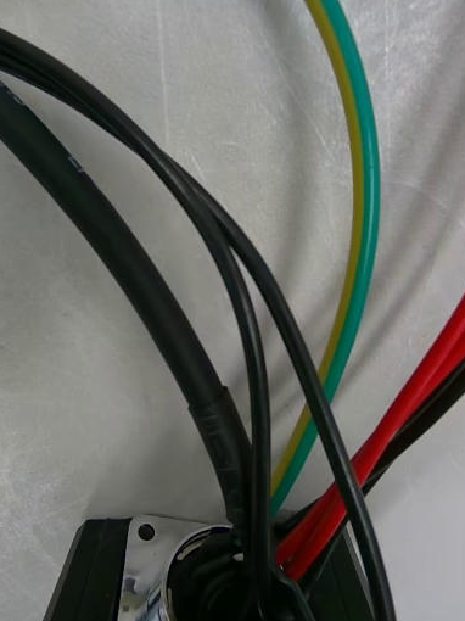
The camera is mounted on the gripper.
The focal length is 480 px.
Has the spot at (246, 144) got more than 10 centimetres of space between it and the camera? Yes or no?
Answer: no
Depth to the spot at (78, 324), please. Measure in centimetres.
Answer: around 8.6 centimetres
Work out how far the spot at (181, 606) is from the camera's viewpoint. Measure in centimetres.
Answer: around 8.0 centimetres
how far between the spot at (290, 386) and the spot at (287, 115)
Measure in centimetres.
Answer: around 5.1 centimetres
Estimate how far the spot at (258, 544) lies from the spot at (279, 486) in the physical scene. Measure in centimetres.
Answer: around 2.4 centimetres
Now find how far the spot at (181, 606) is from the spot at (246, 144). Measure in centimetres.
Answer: around 7.9 centimetres
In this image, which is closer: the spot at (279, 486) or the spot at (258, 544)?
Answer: the spot at (258, 544)
